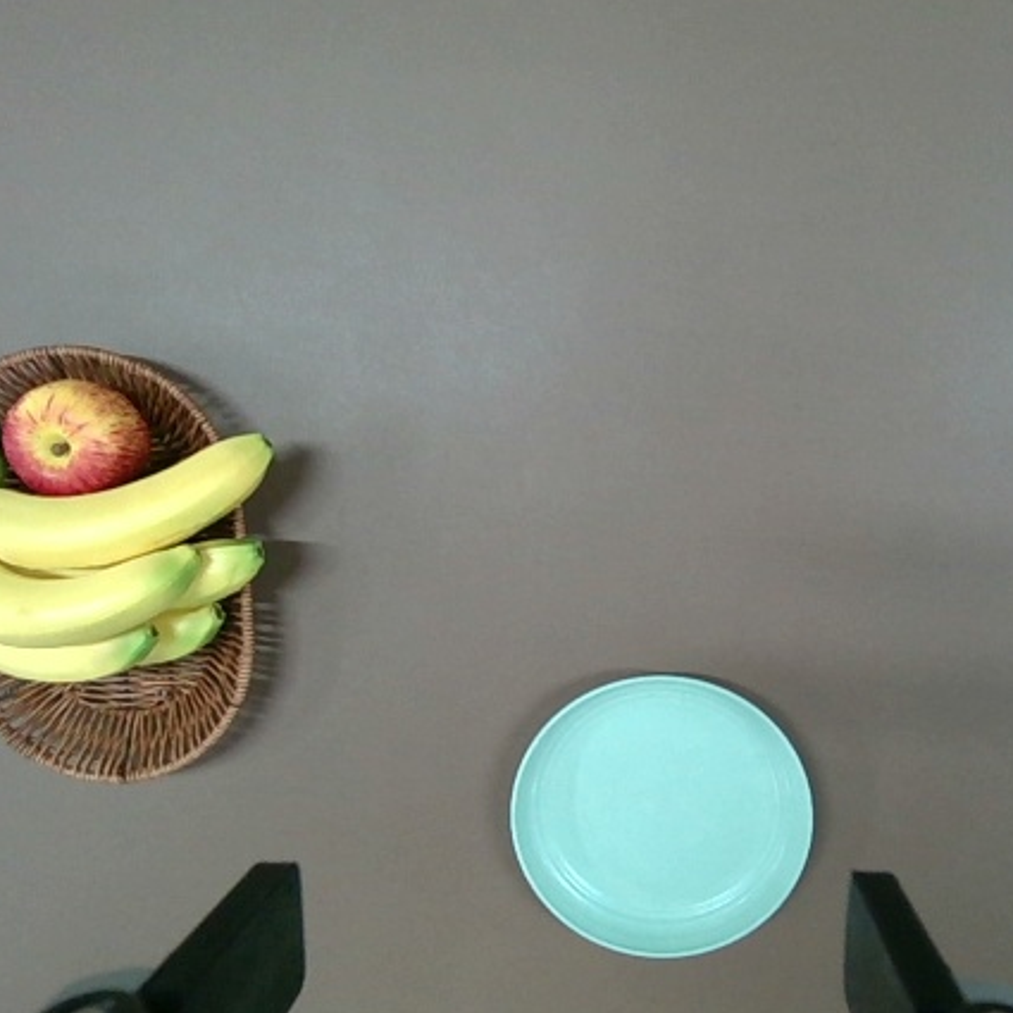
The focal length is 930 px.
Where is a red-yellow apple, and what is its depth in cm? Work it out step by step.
Position in the image: (77, 434)
Edges: (77, 380), (77, 494)
Apparent size = 494 − 380 = 114 px
Actual size ≈ 6.7 cm
Distance = focal length × actual size ÷ apparent size = 930 × 6.7 ÷ 114 = 54.7 cm
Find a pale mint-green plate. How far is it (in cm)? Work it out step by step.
Position in the image: (661, 780)
Edges: (511, 817), (813, 817)
Apparent size = 813 − 511 = 302 px
Actual size ≈ 20.1 cm
Distance = focal length × actual size ÷ apparent size = 930 × 20.1 ÷ 302 = 61.9 cm
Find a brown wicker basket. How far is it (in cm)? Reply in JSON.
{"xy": [106, 721], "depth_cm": 62.1}
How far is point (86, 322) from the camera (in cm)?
58.8
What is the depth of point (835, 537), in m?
0.598
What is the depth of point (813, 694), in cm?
61.7
